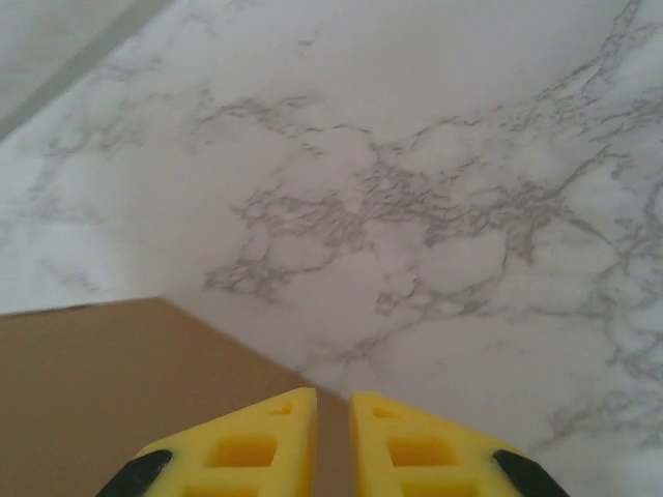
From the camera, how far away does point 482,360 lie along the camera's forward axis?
179mm

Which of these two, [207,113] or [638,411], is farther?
[207,113]

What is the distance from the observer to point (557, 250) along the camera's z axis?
0.524 feet

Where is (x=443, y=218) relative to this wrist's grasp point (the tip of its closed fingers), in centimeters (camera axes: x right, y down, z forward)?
(4.9, -5.1, 8.7)

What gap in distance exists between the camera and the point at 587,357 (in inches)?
6.26

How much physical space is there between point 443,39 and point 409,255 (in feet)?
0.307

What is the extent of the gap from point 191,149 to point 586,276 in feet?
0.717

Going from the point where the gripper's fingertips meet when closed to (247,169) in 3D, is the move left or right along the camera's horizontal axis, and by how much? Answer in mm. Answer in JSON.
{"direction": "left", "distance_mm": 48}

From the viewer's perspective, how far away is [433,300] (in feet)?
0.612

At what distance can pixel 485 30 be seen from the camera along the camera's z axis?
162 mm

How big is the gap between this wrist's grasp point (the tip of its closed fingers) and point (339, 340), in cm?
12.1

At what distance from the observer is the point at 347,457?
0.584 feet

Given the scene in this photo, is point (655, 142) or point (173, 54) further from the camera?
point (173, 54)

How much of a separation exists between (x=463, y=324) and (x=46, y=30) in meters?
0.337

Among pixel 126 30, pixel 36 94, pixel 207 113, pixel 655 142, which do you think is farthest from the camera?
pixel 36 94

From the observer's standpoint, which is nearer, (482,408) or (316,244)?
(482,408)

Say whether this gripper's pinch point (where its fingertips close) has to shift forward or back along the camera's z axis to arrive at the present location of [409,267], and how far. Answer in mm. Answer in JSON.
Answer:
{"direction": "forward", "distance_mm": 97}

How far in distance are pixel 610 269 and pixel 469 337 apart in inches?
2.39

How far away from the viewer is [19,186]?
35.4cm

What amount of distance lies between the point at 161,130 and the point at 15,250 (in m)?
0.227

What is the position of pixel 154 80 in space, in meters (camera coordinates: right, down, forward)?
(-0.112, -0.109, 0.257)

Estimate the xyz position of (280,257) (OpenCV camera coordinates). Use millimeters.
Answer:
(-28, 3, 225)

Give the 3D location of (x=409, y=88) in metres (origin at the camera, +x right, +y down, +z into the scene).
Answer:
(0.035, -0.072, 0.180)

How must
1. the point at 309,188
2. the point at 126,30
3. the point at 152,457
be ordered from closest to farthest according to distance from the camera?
the point at 152,457 < the point at 309,188 < the point at 126,30

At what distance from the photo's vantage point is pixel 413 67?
7.01 inches

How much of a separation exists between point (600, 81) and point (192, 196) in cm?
21.4

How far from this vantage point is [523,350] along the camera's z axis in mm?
170
